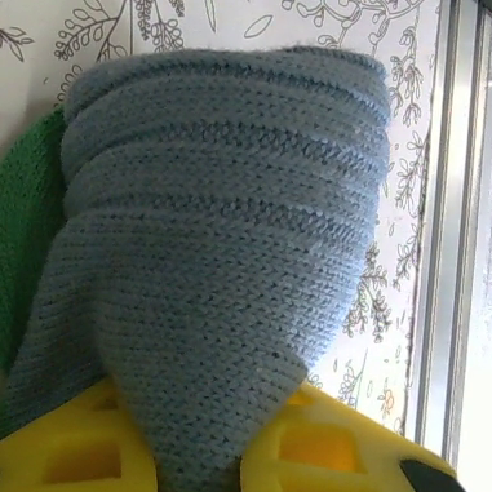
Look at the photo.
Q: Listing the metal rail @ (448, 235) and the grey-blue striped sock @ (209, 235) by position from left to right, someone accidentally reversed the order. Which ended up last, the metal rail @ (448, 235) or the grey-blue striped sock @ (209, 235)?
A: the grey-blue striped sock
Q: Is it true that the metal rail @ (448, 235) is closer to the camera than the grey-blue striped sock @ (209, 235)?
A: no
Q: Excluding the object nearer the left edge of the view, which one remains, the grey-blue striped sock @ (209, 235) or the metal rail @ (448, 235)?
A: the metal rail
